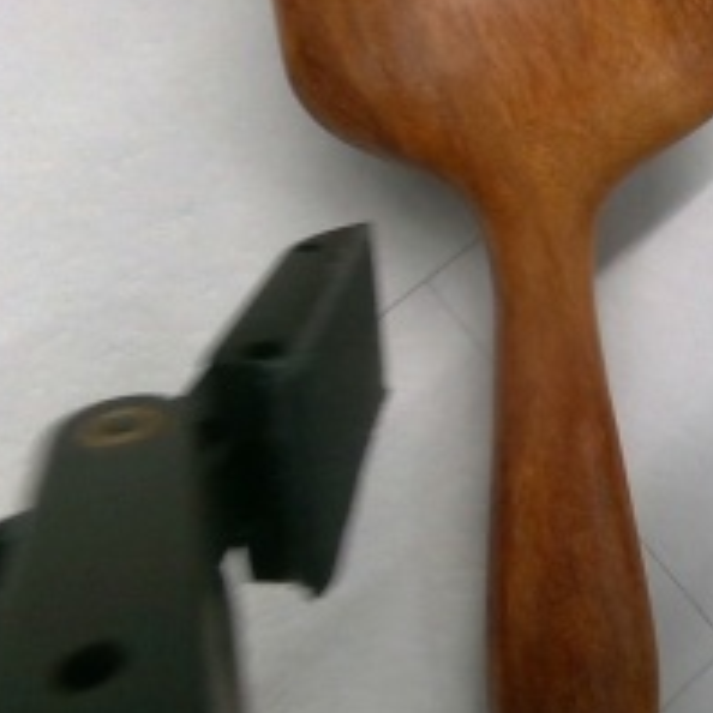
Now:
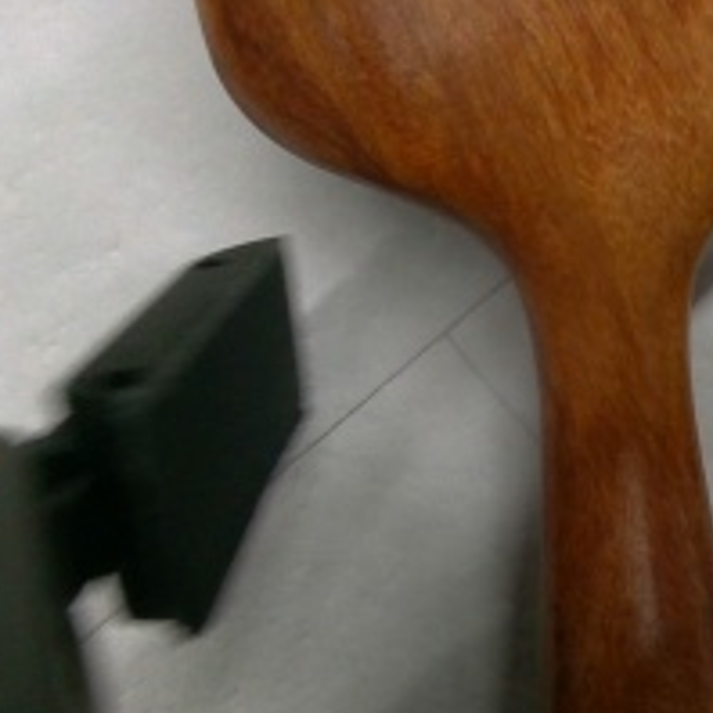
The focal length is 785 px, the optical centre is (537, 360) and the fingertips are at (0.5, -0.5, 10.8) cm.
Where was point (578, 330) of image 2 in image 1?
[520, 251]
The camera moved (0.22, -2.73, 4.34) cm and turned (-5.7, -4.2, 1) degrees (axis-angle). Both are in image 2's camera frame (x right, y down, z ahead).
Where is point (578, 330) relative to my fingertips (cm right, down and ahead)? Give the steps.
Match in image 1: (520, 251)
Lens distortion: small
With the camera's turn undone = (520, 251) rotated by (5.7, 4.2, -1) degrees = (575, 170)
Disparity in y = 170 − 330 = -160 px
Pixels from centre = 170 − 360 = -190 px
Depth = (focal length × move down − pixels from centre × move ahead) ÷ disparity = (785 × (-2.73) − (-190) × 4.34) ÷ (-160) = (-2143.05 − (-824.6)) ÷ (-160) = -1318.45 ÷ (-160) = 8.2 cm
Right of the camera = (x − centre x) × depth ÷ focal length = (578 − 537) × 8.2 ÷ 785 = 0.4 cm
Down from the camera = (y − centre y) × depth ÷ focal length = (330 − 360) × 8.2 ÷ 785 = -0.3 cm
Offset = (right, down, depth) − fingertips = (0.4, -0.3, 8.2) − (0.5, -0.5, 10.8) = (-0.1, 0.2, -2.6) cm
If I closed now, would that point be between the fingertips? yes
